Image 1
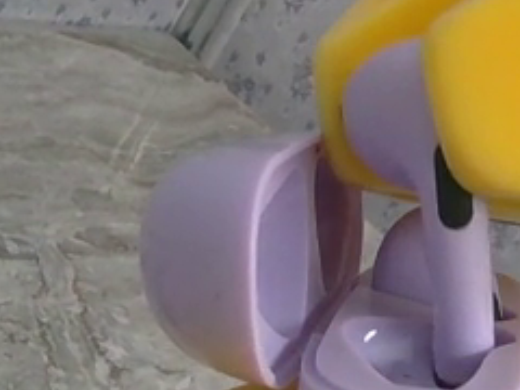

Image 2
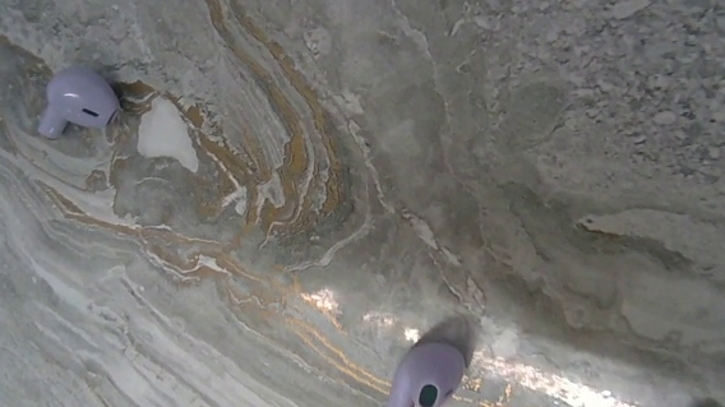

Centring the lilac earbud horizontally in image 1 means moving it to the left.
